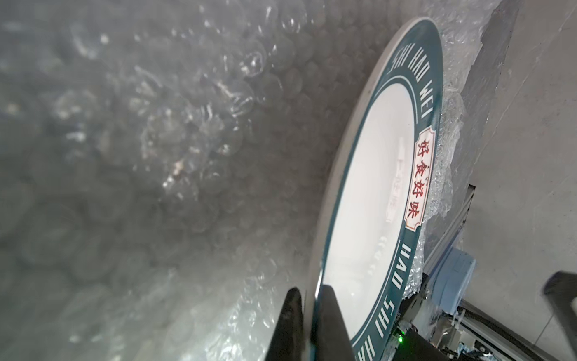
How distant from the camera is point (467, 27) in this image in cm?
20.3

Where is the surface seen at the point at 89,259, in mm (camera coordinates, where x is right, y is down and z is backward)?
(-47, 17, -71)

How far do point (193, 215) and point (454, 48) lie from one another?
0.222 m

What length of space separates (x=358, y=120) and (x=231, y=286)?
0.075 meters

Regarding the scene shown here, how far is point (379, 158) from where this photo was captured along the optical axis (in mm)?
160

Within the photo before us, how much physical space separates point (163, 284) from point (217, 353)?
0.049 meters

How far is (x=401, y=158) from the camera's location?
0.603ft

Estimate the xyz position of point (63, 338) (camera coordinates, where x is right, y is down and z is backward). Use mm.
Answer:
(-54, 35, -75)

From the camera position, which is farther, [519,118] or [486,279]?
[486,279]

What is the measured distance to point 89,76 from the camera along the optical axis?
0.187 feet

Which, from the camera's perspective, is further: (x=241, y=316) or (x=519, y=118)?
(x=519, y=118)

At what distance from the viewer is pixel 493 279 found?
0.579 metres

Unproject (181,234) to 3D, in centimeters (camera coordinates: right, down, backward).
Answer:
(-3.1, 1.4, -8.6)

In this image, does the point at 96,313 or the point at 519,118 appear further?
the point at 519,118

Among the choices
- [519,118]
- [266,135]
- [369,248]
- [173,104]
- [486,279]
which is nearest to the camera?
[173,104]

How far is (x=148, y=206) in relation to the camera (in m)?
0.076

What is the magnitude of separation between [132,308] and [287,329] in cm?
4.4

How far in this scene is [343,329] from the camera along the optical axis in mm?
77

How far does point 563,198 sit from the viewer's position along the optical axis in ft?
1.400

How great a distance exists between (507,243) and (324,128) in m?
0.600

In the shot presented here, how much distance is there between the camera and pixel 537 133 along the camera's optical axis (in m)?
0.414

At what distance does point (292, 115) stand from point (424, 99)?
0.112m

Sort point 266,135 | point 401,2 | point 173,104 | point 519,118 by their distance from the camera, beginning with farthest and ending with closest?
point 519,118 → point 401,2 → point 266,135 → point 173,104
